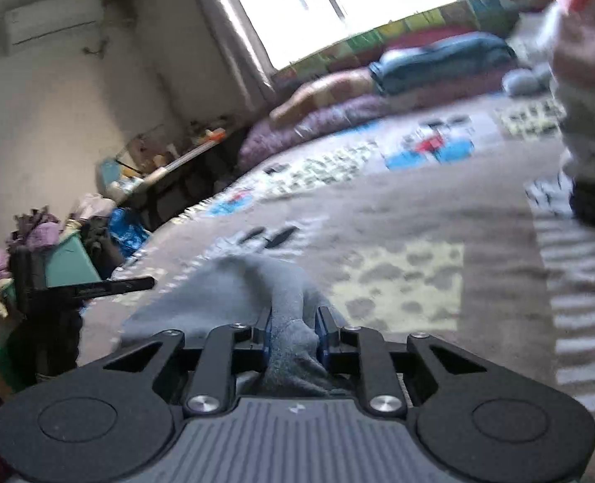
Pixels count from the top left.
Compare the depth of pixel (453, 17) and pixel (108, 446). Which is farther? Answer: pixel (453, 17)
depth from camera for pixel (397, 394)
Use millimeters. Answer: 59 mm
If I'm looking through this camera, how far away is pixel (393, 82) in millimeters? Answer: 1028 mm
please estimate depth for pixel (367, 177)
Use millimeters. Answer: 585 mm
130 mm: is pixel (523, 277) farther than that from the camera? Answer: yes
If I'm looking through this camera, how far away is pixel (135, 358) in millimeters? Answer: 73 mm
